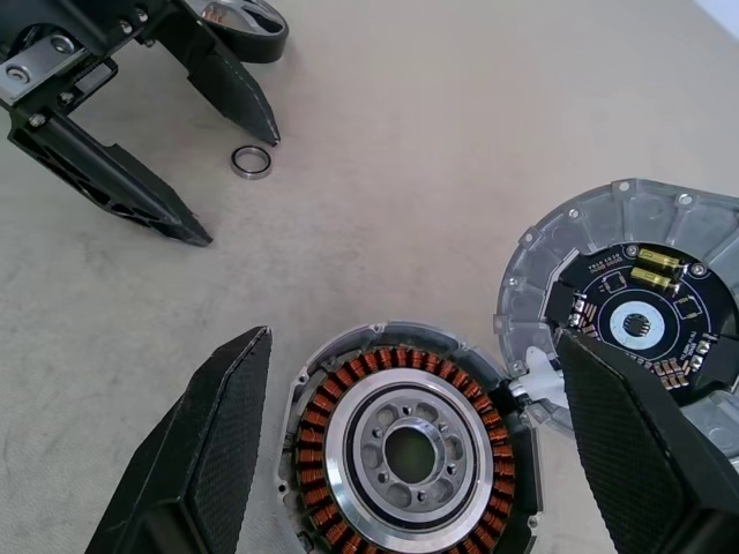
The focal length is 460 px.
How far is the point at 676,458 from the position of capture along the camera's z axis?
0.207 feet

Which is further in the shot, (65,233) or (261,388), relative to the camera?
(65,233)

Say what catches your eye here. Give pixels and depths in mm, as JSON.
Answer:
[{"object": "motor housing", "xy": [410, 446], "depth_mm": 142}]

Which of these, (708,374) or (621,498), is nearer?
(621,498)

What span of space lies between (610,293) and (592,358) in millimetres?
57

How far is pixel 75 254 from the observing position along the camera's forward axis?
17.0 cm

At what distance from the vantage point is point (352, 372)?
0.150 m

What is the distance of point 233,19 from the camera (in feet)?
0.800

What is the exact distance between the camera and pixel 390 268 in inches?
8.25

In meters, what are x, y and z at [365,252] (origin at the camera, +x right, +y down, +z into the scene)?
(0.001, -0.009, 0.209)

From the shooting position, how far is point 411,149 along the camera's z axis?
0.855ft

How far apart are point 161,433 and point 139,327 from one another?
104 mm

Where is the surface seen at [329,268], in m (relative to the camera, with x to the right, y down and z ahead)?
(-0.014, -0.002, 0.198)

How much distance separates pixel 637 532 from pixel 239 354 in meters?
0.074

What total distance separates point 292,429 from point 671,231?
12.4 centimetres

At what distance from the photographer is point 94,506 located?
0.129 metres

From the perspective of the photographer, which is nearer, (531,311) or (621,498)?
(621,498)

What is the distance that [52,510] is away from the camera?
127 mm
